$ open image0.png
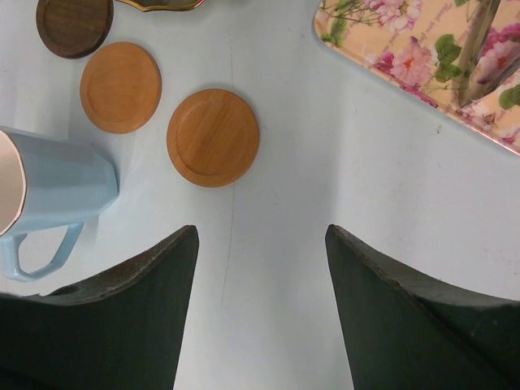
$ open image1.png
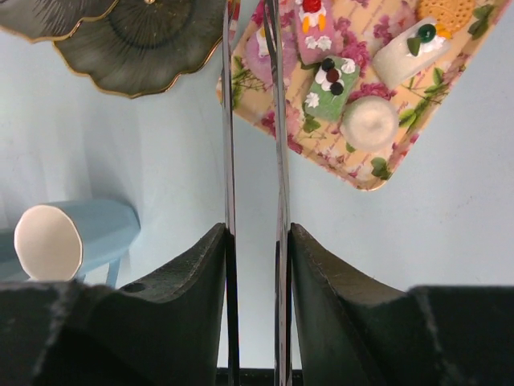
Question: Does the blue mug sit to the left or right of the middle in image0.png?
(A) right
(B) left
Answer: B

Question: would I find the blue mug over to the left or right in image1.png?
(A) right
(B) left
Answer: B

